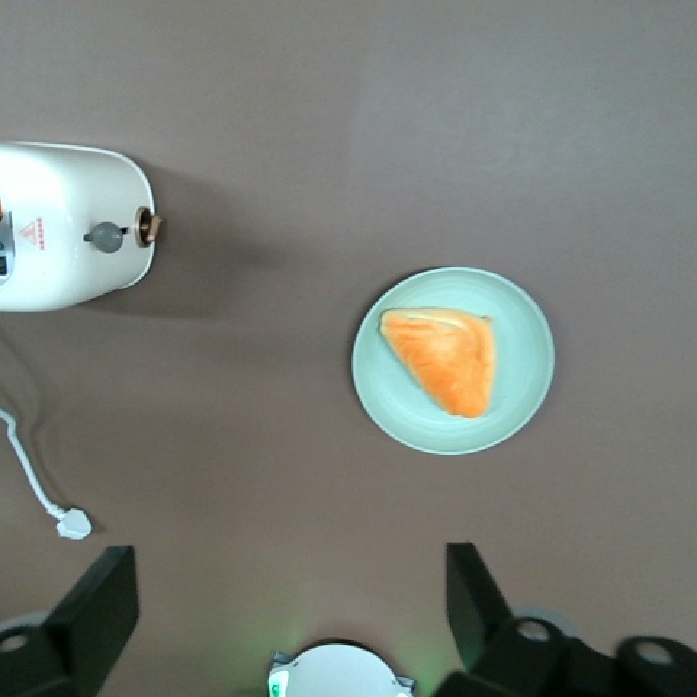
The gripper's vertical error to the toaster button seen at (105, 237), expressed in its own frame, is 0.104 m up.
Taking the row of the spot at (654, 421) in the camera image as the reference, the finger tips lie below it.
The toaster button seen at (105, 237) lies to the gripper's left.
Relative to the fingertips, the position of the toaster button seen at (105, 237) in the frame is higher.
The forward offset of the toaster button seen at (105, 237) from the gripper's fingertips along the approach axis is 0.292 m.
